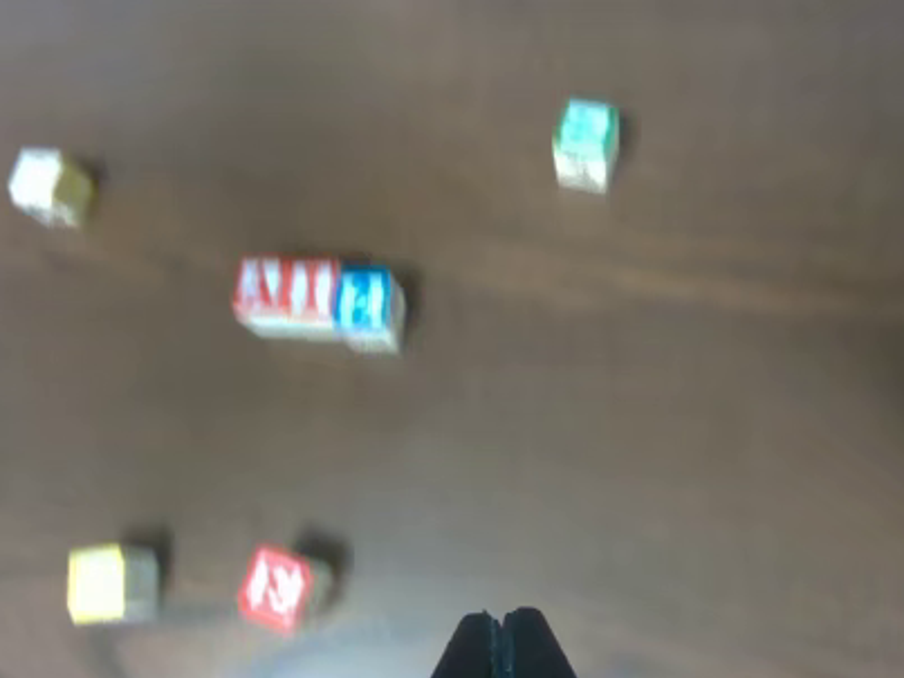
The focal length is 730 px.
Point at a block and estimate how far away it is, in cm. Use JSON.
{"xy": [111, 569], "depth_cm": 36.6}
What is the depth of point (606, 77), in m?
0.43
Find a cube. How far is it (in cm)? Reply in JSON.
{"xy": [584, 138], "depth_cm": 38.6}
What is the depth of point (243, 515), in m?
0.40
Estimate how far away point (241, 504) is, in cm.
39.7
